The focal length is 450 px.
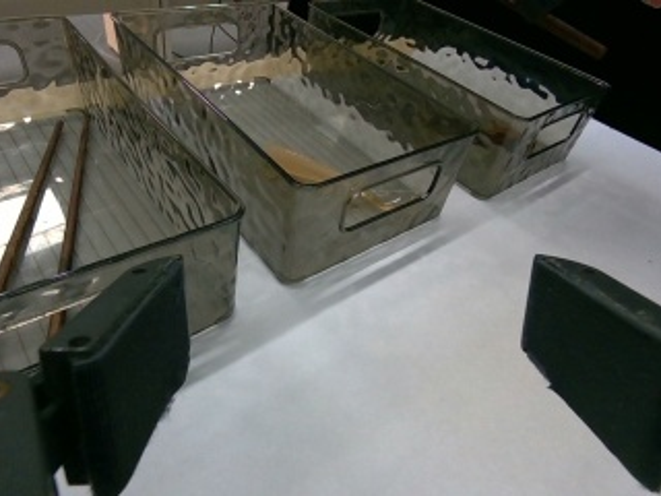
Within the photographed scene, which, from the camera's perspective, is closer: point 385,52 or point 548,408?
point 548,408

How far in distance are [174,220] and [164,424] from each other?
0.423 feet

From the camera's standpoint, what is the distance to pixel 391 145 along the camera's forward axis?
372 mm

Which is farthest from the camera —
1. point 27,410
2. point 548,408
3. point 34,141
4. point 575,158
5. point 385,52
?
point 575,158

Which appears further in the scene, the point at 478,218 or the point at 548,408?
the point at 478,218

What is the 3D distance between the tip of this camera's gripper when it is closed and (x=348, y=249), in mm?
177

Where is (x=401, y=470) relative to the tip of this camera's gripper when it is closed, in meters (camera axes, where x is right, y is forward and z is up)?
(0.025, 0.093, -0.095)

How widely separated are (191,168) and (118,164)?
0.128 m

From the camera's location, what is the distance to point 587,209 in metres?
0.395

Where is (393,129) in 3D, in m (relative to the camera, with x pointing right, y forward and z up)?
(0.051, 0.364, 0.096)

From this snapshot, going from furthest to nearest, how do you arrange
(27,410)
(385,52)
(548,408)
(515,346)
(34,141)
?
(385,52) → (34,141) → (515,346) → (548,408) → (27,410)

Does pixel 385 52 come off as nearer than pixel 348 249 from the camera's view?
No

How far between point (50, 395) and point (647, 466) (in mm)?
91

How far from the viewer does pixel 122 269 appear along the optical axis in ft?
0.569

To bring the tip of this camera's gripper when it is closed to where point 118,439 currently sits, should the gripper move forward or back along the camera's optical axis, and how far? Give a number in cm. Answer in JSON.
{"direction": "back", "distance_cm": 4.9}

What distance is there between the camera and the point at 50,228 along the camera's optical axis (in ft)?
0.896

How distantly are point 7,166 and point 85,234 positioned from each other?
0.319 ft

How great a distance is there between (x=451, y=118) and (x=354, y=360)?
0.183 metres

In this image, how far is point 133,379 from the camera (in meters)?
0.070

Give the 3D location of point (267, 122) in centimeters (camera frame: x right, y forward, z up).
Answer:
(-5.8, 41.3, 11.6)

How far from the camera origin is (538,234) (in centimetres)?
35.6

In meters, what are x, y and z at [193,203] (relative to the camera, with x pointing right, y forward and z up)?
(-0.077, 0.249, 0.025)

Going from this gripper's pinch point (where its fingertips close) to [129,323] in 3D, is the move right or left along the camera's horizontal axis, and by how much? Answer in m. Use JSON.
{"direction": "left", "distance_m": 0.039}

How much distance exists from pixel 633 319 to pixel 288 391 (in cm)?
17.9

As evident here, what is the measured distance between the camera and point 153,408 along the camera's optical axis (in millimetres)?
78

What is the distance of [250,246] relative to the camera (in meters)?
0.294

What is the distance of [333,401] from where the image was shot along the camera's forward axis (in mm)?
226
